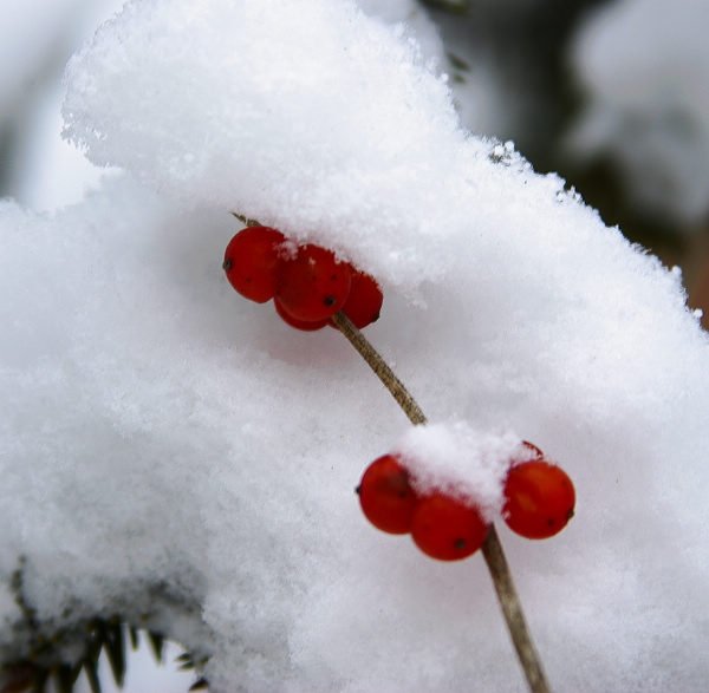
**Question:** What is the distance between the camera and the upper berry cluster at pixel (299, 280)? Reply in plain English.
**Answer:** Relative to the camera, the upper berry cluster at pixel (299, 280) sits at a depth of 10.9 cm.

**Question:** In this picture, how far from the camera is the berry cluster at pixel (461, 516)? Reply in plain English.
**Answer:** The depth of the berry cluster at pixel (461, 516) is 9.7 cm.

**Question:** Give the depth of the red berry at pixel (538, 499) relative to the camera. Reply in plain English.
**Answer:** In camera coordinates, the red berry at pixel (538, 499) has a depth of 9.9 cm.

